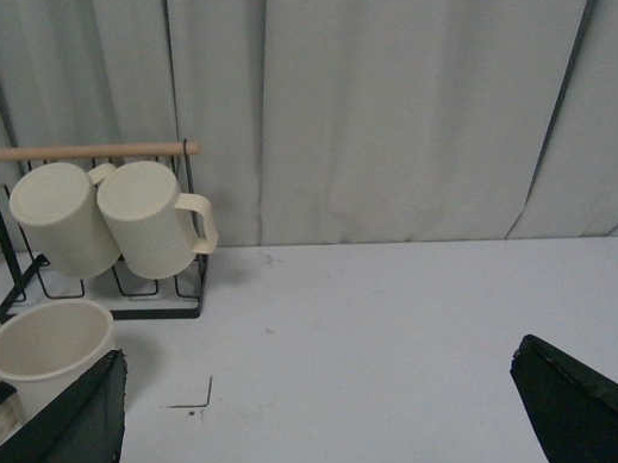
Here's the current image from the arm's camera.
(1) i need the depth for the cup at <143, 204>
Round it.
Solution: That's 42 centimeters.
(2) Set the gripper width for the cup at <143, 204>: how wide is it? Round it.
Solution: About 9 centimeters across.
